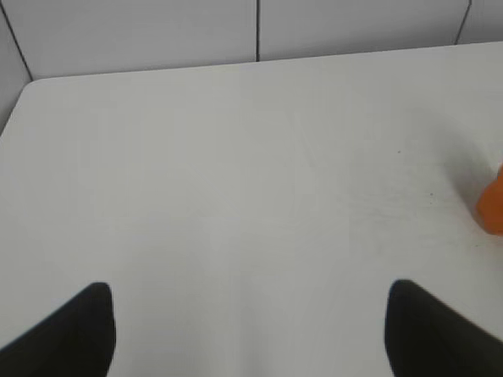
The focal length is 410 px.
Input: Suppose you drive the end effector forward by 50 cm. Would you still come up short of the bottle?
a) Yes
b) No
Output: b)
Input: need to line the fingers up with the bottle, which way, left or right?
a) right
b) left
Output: a)
